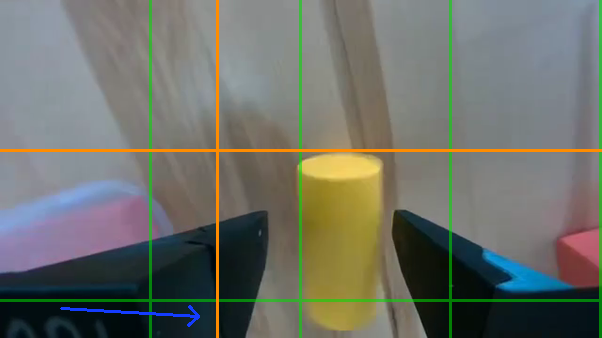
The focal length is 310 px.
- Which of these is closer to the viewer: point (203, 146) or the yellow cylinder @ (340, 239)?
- the yellow cylinder @ (340, 239)
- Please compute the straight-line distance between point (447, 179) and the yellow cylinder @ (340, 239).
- around 5.2 centimetres
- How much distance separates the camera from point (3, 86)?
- around 11.5 centimetres
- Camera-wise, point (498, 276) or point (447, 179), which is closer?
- point (498, 276)
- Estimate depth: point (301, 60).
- around 10.7 centimetres
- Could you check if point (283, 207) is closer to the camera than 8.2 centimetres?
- no
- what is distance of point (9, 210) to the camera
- around 12.9 centimetres
